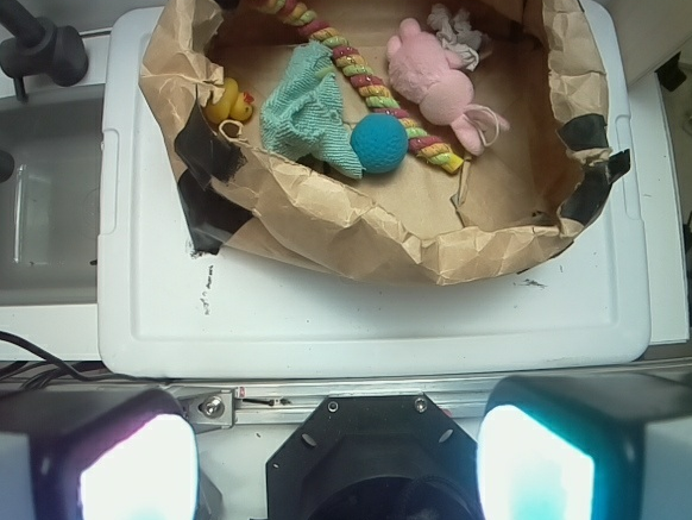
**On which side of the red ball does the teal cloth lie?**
The ball is blue; the cloth is to its left.

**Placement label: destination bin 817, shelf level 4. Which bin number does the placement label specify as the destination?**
Bin 817.

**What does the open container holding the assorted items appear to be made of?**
It appears to be made of crumpled brown paper.

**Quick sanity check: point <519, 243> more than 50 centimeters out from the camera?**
no

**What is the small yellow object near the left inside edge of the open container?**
It is a small toy duck.

